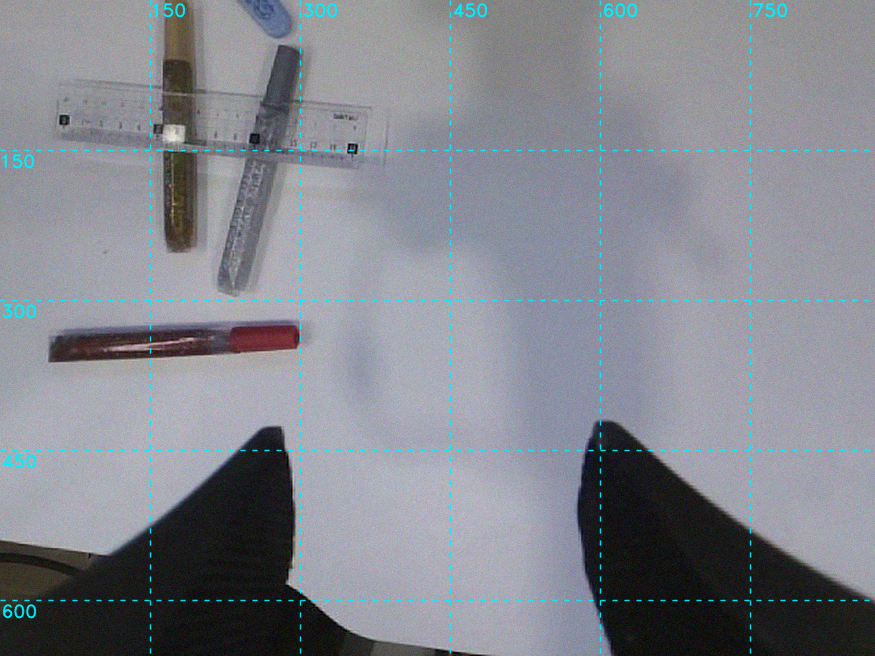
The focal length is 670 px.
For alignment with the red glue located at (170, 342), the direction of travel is left.
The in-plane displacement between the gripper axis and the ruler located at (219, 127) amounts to 10.7cm to the left and 1.0cm up.
